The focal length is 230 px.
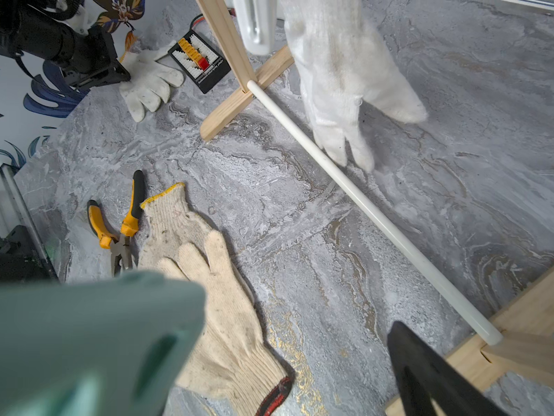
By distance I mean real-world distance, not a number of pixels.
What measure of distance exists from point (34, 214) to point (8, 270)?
0.430ft

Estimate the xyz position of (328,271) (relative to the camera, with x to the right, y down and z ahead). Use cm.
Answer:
(6.1, 6.9, 27.3)

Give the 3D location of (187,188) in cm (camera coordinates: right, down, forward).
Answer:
(-14.3, -3.0, 37.7)

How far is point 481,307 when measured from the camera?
0.728 ft

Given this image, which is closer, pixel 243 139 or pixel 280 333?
pixel 280 333

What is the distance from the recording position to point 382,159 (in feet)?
0.960

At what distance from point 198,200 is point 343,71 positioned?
0.857 ft

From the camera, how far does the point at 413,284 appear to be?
24.3 cm

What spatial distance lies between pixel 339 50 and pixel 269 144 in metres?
0.180

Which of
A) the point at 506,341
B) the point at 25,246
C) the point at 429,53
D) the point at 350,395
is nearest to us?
the point at 506,341

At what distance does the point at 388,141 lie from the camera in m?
0.297

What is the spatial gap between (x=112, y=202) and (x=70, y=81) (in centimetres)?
23.4

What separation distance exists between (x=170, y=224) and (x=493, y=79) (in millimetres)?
471

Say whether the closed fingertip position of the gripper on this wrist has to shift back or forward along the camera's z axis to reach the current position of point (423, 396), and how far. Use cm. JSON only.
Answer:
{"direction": "back", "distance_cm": 1.7}

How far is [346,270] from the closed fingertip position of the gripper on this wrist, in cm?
18.9

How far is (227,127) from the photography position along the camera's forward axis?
38.9 cm

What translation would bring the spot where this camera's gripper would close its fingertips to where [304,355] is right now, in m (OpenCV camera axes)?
(0.026, 0.101, 0.160)

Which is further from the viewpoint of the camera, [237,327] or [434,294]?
[237,327]

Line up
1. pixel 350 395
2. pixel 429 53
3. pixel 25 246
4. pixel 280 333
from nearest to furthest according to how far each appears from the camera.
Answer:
pixel 350 395 < pixel 280 333 < pixel 429 53 < pixel 25 246

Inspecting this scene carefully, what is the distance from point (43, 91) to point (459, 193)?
0.823 m

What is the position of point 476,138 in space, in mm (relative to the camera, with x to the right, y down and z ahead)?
(237, -77, 266)

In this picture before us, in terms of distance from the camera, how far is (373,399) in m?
0.227

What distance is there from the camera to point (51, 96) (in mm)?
554

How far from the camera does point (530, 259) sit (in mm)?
220

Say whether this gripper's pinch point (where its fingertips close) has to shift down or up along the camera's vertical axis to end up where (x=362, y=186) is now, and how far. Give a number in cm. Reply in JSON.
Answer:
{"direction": "up", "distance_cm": 7.5}

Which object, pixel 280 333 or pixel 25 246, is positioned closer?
pixel 280 333

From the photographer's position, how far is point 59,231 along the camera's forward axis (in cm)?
43.7
